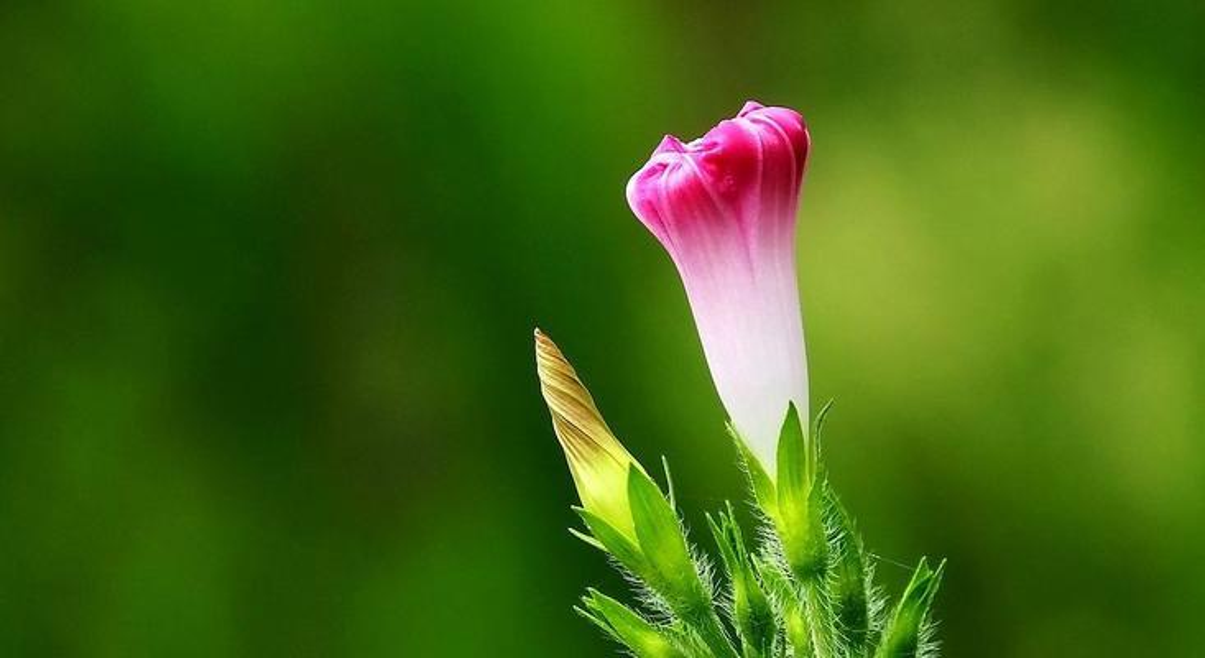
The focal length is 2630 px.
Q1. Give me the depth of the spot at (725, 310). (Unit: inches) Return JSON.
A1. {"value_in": 11.0}

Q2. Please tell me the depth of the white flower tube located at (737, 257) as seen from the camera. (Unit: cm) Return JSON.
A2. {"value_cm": 27.8}

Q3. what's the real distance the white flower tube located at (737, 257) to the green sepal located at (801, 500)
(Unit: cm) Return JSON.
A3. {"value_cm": 2.6}

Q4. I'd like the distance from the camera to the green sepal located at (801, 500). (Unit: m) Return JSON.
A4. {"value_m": 0.276}

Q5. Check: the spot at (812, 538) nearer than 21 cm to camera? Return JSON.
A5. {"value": false}

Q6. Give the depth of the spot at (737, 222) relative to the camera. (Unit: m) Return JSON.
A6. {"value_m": 0.276}

